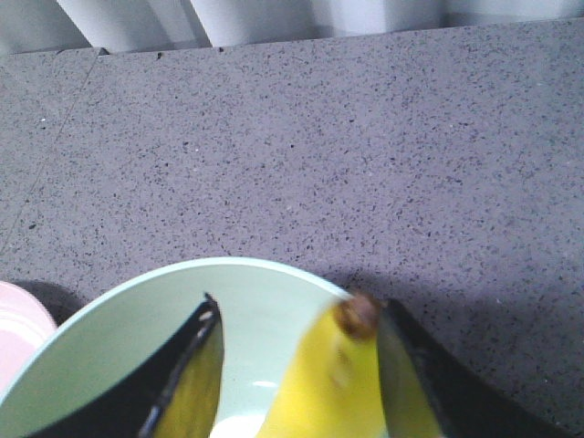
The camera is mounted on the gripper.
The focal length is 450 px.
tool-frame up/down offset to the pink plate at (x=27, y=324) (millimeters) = down 102
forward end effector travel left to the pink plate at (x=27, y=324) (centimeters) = 15.2
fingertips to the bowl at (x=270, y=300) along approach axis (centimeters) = 7.9
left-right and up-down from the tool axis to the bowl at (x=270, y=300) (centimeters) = left 1.1, down 4.0
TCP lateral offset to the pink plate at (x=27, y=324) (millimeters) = left 172
